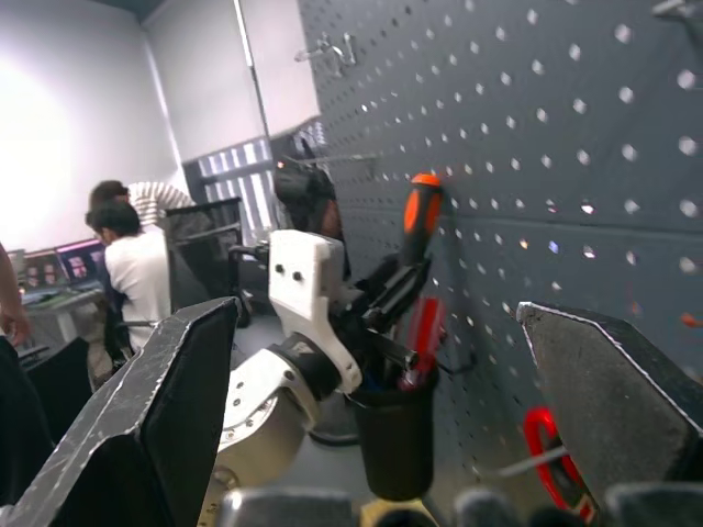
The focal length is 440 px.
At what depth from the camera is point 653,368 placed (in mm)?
68

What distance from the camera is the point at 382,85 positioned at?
422 mm

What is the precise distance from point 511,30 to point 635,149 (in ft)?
0.345

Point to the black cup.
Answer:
(392, 434)

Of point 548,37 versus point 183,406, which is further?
point 548,37

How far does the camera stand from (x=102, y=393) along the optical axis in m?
0.065

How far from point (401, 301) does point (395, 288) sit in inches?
0.51

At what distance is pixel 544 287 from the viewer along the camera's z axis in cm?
28.0

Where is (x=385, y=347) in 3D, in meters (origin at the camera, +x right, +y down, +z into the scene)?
(0.029, 0.063, 0.323)

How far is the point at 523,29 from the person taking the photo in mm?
244

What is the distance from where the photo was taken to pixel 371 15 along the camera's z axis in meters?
0.403

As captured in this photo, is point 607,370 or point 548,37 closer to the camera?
point 607,370

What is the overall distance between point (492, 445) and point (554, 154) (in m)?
0.263

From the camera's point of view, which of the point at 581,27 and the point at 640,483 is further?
the point at 581,27

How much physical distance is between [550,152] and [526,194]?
0.112 feet

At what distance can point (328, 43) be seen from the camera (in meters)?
0.499

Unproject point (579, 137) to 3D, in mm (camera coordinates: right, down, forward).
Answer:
(123, -66, 227)

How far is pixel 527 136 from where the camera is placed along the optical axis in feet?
0.857
